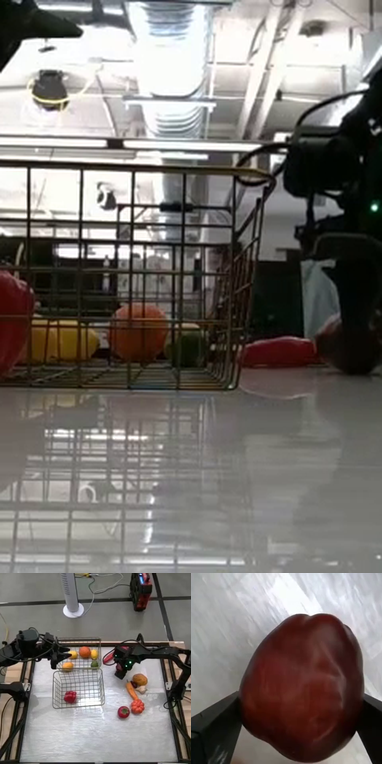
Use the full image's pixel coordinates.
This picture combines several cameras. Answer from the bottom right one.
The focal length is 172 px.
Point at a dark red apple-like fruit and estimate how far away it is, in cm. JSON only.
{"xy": [302, 684], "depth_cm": 7.7}
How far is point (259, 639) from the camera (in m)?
0.134
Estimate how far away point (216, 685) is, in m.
0.141
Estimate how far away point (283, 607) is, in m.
0.130
